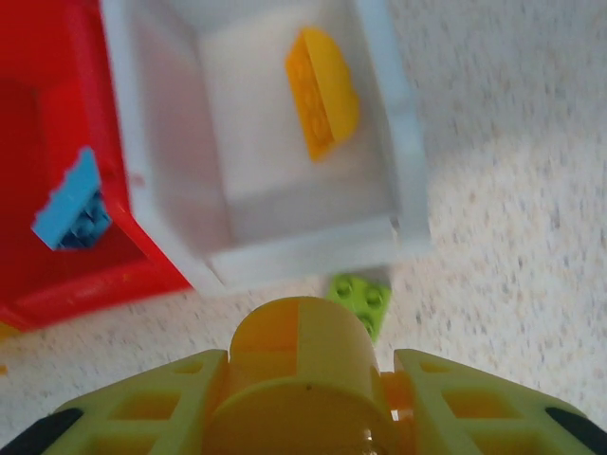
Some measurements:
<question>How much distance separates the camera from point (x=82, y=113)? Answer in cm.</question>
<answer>25.6 cm</answer>
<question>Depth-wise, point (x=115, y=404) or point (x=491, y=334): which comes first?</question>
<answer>point (x=115, y=404)</answer>
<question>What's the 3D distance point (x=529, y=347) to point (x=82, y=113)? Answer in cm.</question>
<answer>31.4 cm</answer>
